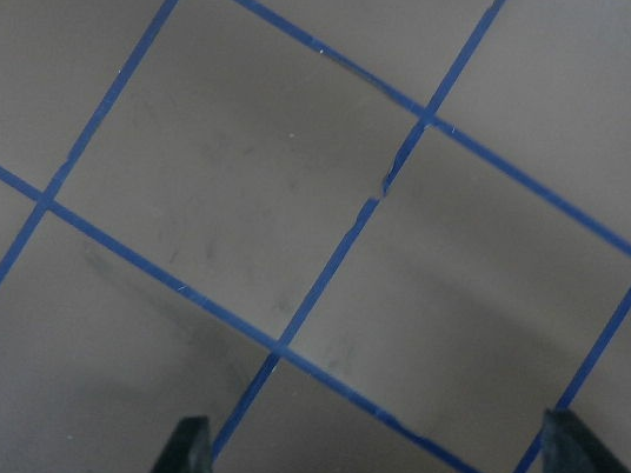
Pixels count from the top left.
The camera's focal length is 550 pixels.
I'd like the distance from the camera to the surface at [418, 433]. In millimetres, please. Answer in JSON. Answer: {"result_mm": 480}
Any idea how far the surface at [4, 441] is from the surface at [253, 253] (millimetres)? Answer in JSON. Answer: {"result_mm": 269}
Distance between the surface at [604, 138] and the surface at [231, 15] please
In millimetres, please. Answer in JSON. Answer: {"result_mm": 343}
